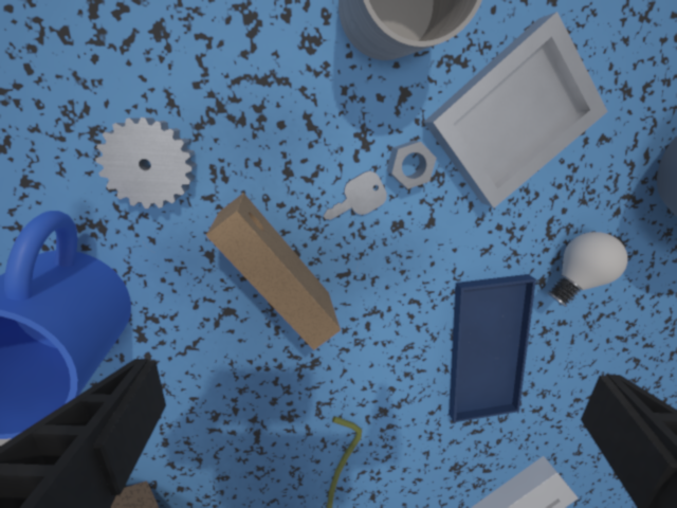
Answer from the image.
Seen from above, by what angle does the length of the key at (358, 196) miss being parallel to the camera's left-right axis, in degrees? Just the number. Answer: 29
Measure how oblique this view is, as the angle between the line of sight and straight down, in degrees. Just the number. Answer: 21
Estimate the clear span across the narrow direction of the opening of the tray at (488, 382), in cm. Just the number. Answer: 5.5
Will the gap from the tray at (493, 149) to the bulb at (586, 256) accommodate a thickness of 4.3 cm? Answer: Yep
